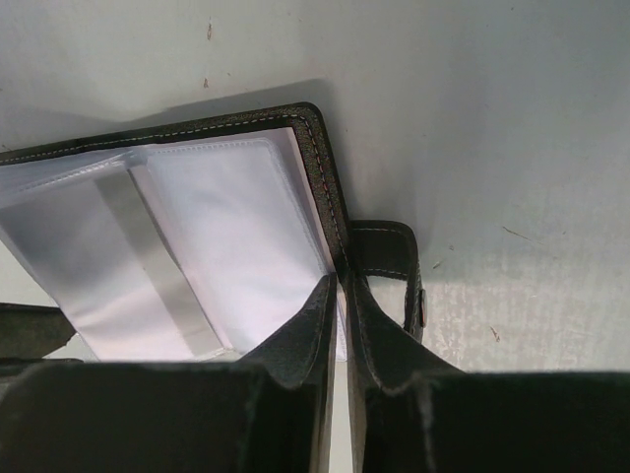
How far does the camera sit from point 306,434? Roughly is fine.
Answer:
51 millimetres
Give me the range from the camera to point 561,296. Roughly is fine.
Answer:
127 millimetres
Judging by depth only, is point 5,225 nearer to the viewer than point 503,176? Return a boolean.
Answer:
false
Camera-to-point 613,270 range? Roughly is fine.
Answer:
116 millimetres
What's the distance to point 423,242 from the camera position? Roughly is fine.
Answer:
135 millimetres
